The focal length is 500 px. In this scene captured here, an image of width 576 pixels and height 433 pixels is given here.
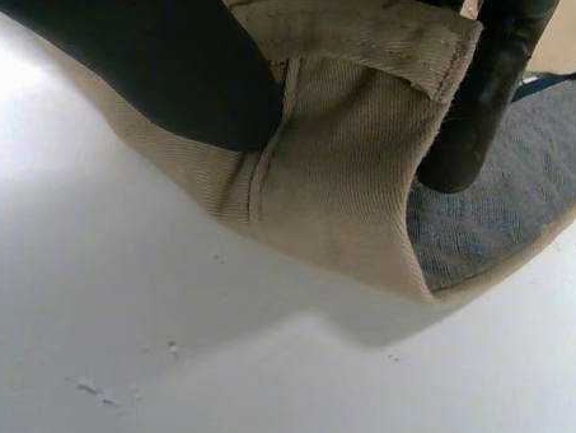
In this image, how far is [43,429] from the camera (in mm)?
90

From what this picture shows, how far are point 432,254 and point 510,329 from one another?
29 mm

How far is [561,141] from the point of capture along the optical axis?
17.3cm

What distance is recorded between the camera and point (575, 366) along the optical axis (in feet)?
0.449

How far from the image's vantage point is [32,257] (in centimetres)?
9.9

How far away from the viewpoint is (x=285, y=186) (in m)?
0.098

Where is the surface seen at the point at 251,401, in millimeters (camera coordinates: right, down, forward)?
(-7, 37, 103)

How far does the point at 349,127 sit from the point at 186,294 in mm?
48

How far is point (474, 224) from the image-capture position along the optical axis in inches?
5.49

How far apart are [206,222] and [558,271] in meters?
0.107

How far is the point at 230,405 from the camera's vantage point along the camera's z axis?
10.1cm

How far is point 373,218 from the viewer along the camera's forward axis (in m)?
0.090

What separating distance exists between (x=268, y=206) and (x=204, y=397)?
0.039m

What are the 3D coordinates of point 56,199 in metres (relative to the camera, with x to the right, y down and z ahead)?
(-0.048, -0.004, 0.105)

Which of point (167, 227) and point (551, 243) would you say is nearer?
point (167, 227)

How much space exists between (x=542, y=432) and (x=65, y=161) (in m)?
0.129

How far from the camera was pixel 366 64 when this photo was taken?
0.293 feet

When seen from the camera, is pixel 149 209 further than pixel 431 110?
Yes

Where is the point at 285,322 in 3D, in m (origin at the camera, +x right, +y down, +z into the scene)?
(-0.001, 0.023, 0.111)

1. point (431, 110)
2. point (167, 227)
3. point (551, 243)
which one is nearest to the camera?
point (431, 110)

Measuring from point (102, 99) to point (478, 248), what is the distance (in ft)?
0.338

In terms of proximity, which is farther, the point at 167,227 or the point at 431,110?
the point at 167,227

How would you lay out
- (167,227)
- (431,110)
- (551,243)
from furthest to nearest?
1. (551,243)
2. (167,227)
3. (431,110)
